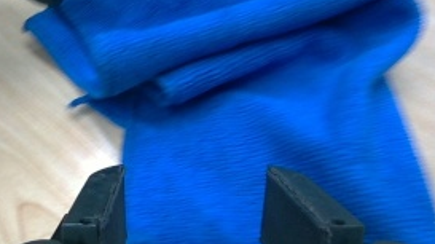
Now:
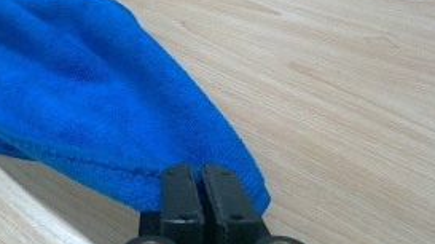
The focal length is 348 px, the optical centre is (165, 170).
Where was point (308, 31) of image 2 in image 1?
out of view
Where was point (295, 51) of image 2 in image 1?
out of view
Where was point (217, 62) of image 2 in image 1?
[422, 74]
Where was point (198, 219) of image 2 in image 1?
on the gripper
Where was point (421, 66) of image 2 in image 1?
out of view
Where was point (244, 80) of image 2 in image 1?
out of view
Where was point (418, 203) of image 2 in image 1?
out of view
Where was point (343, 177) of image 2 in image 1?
out of view
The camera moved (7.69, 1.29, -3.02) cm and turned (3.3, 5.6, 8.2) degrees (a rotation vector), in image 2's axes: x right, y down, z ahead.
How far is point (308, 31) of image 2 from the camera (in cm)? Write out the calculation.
In image 1: out of view, so can't triangulate
Estimated depth ≈ 24.7 cm
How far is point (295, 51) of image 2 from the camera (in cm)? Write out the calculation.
In image 1: out of view, so can't triangulate
Estimated depth ≈ 23.3 cm
